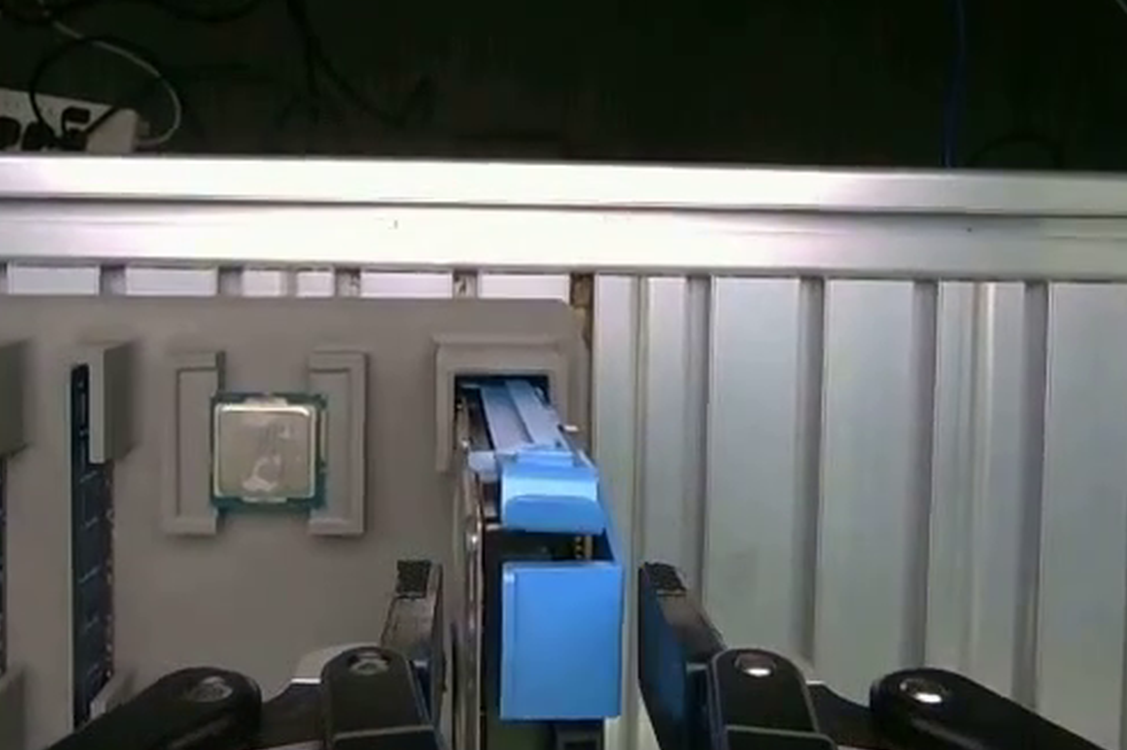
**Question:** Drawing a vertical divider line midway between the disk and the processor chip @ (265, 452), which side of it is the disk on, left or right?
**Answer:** Right

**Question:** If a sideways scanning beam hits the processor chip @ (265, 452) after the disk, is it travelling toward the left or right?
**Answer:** Left

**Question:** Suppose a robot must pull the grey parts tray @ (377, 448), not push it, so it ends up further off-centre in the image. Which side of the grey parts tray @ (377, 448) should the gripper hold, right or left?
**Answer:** Left

